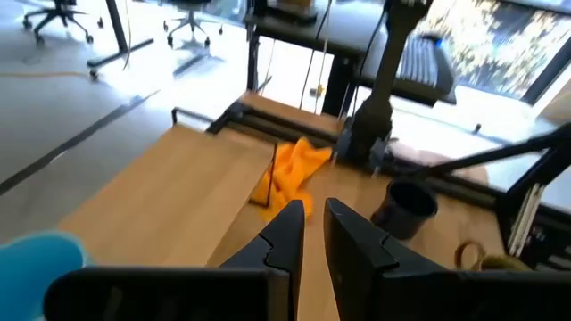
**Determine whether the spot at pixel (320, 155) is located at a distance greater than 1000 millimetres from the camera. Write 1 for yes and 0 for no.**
0

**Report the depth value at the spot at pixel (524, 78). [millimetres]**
Approx. 2945 millimetres

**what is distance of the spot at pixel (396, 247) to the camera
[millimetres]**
Approx. 68 millimetres

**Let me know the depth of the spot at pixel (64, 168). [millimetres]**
Approx. 1563 millimetres

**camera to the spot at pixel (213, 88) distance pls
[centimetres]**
Approx. 239.0 centimetres

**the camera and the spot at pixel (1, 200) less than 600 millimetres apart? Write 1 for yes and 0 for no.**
0

